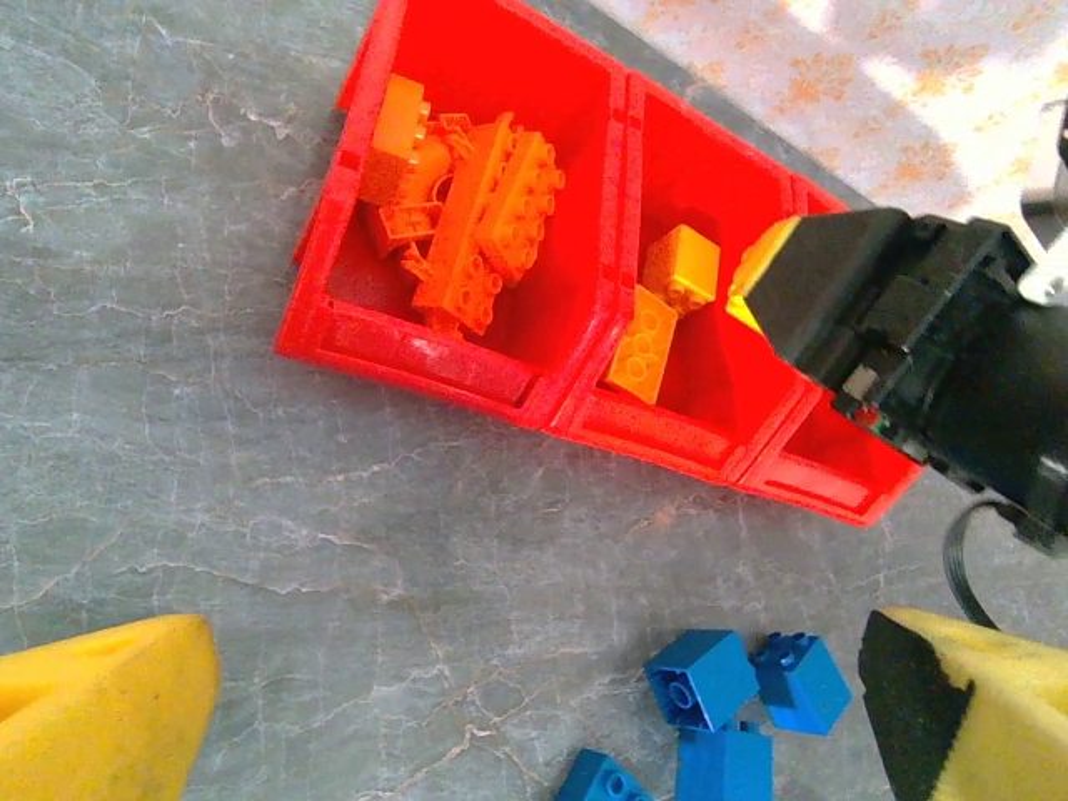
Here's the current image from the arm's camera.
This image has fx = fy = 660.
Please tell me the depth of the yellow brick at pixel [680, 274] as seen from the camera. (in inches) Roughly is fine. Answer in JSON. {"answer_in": 14}
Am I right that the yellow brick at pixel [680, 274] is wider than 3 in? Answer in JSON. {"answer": false}
